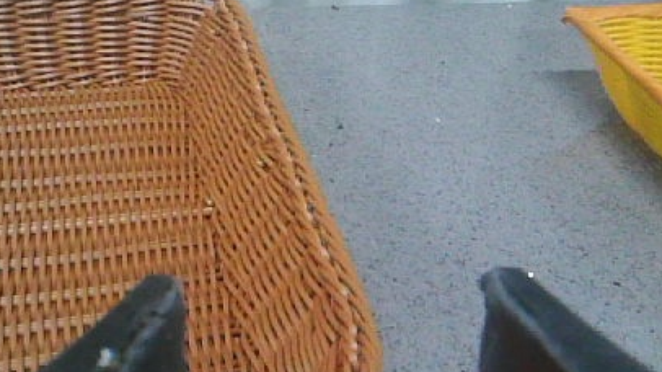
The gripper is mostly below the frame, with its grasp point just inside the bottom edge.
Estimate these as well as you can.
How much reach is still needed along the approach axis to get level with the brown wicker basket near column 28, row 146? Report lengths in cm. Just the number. 31.3
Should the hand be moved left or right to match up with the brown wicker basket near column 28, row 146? left
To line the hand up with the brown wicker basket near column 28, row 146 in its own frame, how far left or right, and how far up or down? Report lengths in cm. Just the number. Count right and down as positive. [-16.0, 8.6]
